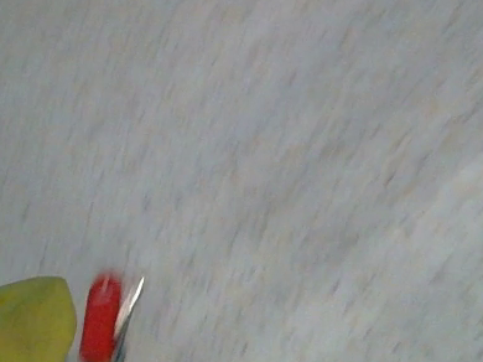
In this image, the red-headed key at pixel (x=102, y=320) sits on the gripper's left.
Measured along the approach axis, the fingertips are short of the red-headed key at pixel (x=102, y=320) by 0.115 meters.
